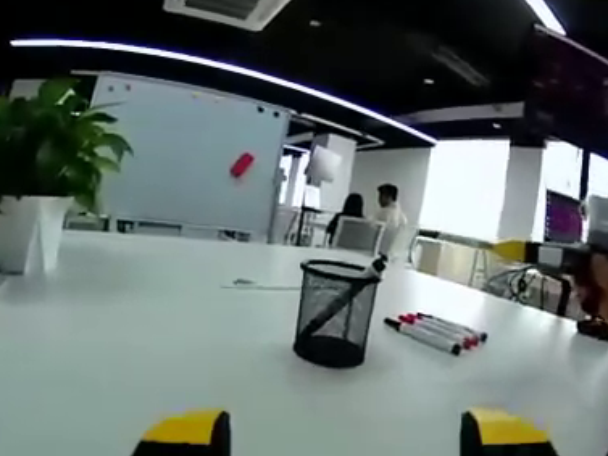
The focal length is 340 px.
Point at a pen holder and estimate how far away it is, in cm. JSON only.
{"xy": [337, 290], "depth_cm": 33.3}
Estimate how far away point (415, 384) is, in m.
0.336
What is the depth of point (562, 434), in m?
0.243
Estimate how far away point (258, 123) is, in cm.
139.0
